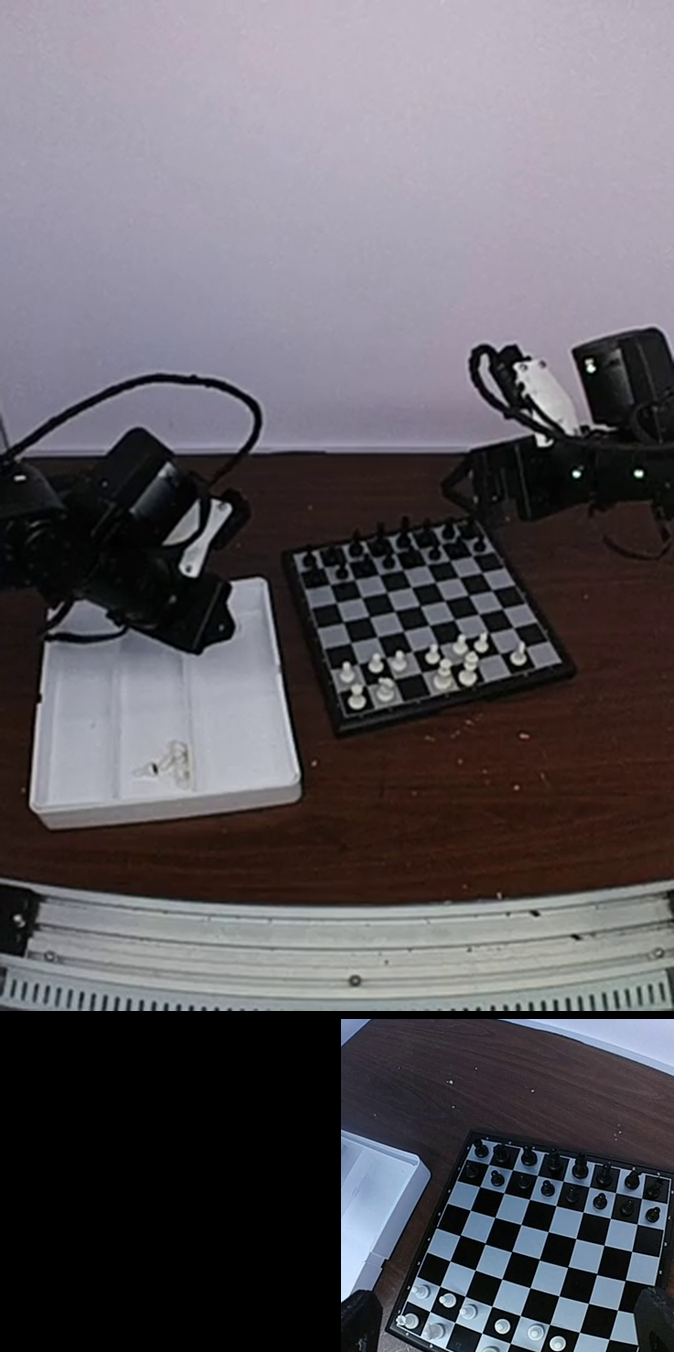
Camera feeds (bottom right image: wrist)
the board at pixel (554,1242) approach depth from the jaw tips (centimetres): 19.1
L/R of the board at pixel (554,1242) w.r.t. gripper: right
